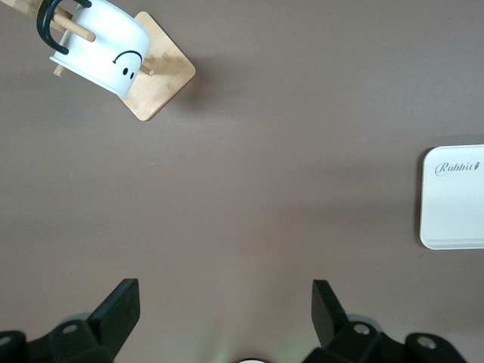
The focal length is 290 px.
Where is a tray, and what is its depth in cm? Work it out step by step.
Position in the image: (454, 204)
Edge pixels: (451, 146), (451, 249)
Span in the image = 249 − 146 = 103 px
Physical span ≈ 22.3 cm
Distance from the camera = focal length × physical span / span in the image = 290 × 22.3 / 103 = 62.8 cm
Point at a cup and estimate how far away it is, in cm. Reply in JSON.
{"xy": [102, 54], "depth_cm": 33.5}
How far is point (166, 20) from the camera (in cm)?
59.4
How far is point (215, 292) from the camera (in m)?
0.68
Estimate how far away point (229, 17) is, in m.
0.59
